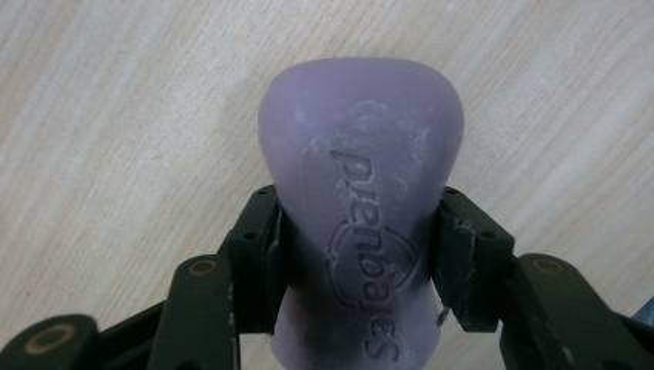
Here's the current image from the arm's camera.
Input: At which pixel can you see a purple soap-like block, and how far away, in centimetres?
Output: 363,201, 7 cm
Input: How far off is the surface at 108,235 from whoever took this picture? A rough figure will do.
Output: Roughly 11 cm
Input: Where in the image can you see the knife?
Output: Not in the image
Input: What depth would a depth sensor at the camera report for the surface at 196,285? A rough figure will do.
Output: Roughly 6 cm
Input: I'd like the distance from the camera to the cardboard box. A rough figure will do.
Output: Not found
